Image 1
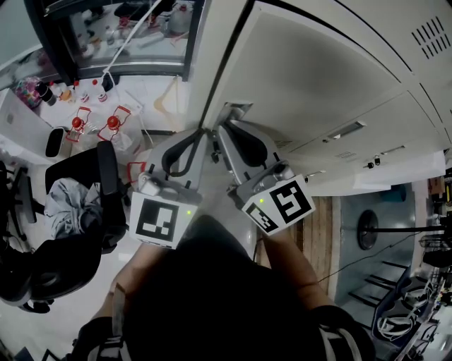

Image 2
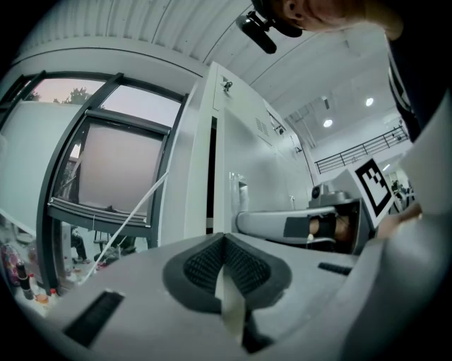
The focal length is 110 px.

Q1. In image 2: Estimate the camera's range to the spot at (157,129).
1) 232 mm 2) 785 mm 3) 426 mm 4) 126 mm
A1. 2

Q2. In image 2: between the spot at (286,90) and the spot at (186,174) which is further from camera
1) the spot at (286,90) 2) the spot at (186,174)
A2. 1

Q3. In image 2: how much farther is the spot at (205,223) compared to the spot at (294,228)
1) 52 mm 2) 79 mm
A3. 1

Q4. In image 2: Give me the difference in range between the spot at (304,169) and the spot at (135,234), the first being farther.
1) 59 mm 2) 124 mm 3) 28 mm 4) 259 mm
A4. 2

